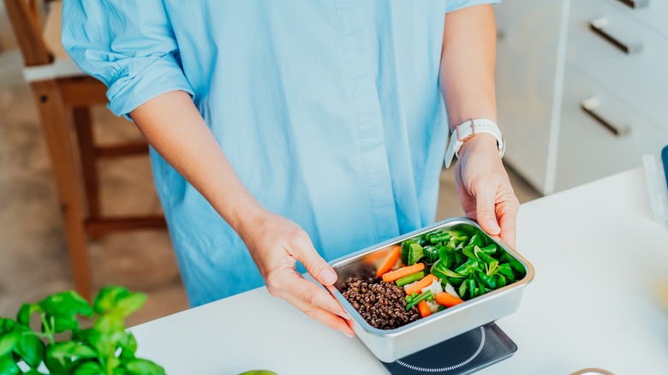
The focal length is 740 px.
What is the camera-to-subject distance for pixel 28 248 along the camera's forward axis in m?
2.40

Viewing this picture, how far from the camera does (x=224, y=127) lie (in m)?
1.07

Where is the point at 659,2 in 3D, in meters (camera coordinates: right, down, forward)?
(0.73, -0.42, 1.67)

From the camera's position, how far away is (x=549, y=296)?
96 centimetres

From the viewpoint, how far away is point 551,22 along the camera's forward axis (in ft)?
6.66

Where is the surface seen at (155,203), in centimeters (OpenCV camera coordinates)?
(-62, 5, 257)

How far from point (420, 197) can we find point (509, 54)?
1155mm

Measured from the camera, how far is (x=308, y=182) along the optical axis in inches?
43.5

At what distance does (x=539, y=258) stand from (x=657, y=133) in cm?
96

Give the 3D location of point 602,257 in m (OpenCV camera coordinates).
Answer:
(0.37, 0.10, 1.01)

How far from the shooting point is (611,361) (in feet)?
2.87

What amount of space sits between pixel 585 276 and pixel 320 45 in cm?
47

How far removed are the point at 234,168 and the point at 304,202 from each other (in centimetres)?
12

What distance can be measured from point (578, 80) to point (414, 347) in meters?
1.41

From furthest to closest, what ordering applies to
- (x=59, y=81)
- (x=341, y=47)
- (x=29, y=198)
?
(x=29, y=198) → (x=59, y=81) → (x=341, y=47)

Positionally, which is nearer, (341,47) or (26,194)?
(341,47)

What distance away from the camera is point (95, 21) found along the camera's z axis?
0.97 m

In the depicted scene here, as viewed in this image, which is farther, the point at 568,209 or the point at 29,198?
the point at 29,198

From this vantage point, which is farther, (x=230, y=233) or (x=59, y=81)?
(x=59, y=81)

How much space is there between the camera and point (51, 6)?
2113mm

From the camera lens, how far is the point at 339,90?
3.42 ft

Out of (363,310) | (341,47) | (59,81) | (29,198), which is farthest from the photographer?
(29,198)

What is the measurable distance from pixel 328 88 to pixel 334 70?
0.09 ft
